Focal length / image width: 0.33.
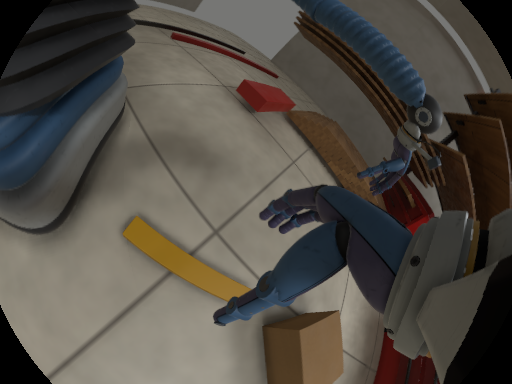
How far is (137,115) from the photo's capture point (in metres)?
0.39

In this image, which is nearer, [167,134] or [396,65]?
[396,65]

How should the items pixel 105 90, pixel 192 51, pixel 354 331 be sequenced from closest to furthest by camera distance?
pixel 105 90 < pixel 354 331 < pixel 192 51

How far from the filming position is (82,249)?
0.585 ft

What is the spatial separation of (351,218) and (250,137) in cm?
68.4

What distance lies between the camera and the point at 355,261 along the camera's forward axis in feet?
0.20

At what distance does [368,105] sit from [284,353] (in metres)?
3.99

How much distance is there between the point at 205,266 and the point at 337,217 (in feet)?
1.00

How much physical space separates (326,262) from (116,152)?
46.4 cm

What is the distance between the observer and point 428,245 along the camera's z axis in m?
0.03

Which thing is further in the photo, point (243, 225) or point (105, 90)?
point (243, 225)

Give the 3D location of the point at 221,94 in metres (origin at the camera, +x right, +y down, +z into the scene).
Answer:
(-0.179, -0.506, 0.762)

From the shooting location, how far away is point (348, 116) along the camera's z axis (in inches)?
118.49

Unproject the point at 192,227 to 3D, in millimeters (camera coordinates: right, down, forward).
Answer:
(-145, 81, 360)

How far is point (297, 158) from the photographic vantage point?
35.82 inches

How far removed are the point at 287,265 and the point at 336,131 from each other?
143.7cm

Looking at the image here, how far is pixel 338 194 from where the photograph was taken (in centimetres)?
10.0

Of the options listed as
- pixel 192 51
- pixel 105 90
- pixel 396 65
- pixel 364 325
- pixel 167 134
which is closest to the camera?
pixel 396 65

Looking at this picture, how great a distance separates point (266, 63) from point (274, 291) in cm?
346.8

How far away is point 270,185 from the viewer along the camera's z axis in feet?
2.04

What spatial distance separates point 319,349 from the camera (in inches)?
9.48

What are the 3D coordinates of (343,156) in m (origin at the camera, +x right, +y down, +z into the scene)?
(0.601, -0.244, 1.034)

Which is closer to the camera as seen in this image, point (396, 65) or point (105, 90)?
point (396, 65)
